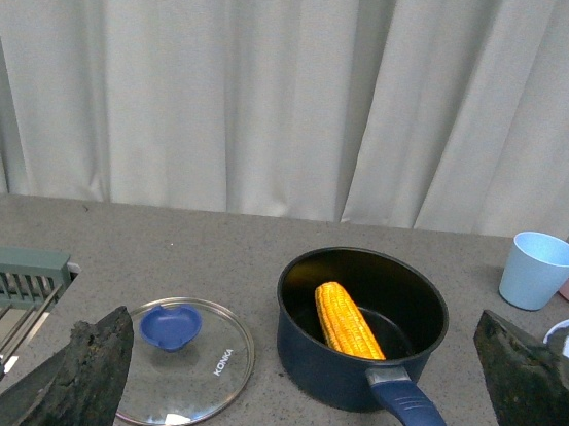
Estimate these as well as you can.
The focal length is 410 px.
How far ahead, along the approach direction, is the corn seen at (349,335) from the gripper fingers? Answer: 0.222 metres
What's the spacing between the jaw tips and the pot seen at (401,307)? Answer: 0.413 metres
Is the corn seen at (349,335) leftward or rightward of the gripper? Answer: right
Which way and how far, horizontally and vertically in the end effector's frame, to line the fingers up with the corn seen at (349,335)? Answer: right by 0.074 metres; down by 0.206 metres
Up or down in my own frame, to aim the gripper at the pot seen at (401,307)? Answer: down
